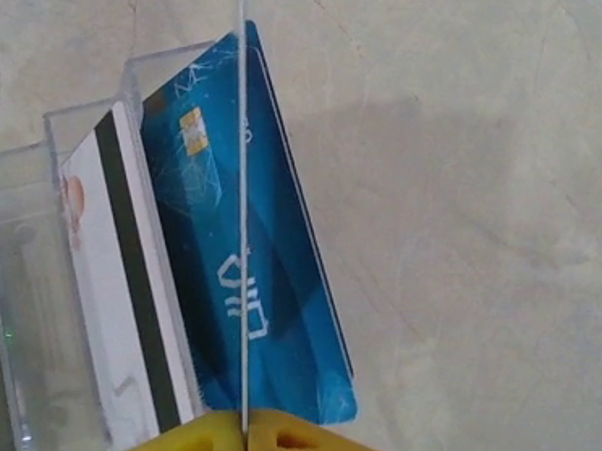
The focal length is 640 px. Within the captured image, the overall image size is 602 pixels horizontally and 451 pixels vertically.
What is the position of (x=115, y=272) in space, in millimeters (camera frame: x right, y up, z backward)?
(-48, -12, -161)

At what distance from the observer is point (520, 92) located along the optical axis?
0.946ft

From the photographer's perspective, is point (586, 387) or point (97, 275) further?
point (586, 387)

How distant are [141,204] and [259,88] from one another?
0.040 m

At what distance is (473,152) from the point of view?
0.277m

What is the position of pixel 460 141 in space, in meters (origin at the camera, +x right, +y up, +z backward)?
(0.067, 0.036, -0.277)

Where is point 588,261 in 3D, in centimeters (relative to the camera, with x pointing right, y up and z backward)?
(11.8, -1.5, -27.6)

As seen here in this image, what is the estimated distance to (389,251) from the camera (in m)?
0.259

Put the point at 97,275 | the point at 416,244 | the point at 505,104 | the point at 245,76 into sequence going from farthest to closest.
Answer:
the point at 505,104 → the point at 416,244 → the point at 97,275 → the point at 245,76

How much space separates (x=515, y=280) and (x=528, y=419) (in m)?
0.054

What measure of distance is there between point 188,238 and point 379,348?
0.116 meters

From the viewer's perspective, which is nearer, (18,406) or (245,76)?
(245,76)

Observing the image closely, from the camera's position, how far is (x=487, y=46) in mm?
291

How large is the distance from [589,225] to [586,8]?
0.344ft

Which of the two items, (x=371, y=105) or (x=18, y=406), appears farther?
(x=371, y=105)

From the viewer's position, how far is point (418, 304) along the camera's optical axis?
0.841 feet

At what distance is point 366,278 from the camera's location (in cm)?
25.4

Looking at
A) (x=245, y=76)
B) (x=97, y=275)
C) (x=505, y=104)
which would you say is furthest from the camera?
(x=505, y=104)

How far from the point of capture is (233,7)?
270 millimetres

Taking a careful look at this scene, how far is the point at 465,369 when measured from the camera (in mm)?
254

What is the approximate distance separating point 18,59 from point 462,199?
0.626ft

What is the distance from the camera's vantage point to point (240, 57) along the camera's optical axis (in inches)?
5.69

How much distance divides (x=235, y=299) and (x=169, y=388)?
0.084 feet
